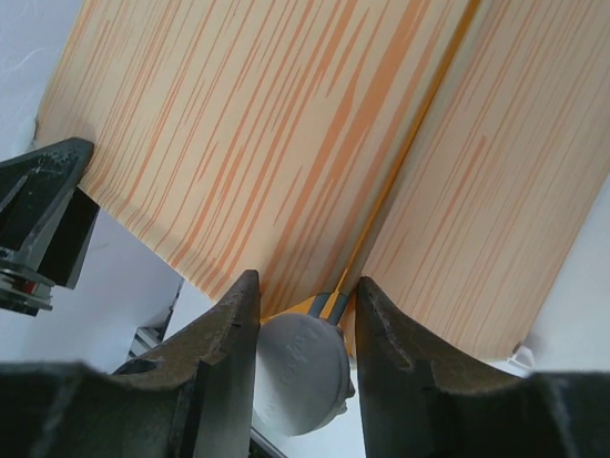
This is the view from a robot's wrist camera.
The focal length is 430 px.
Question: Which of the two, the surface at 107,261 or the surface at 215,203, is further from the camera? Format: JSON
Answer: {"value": "surface at 107,261"}

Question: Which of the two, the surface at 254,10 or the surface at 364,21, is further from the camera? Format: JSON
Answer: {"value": "surface at 254,10"}

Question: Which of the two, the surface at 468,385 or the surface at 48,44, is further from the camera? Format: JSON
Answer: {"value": "surface at 48,44"}

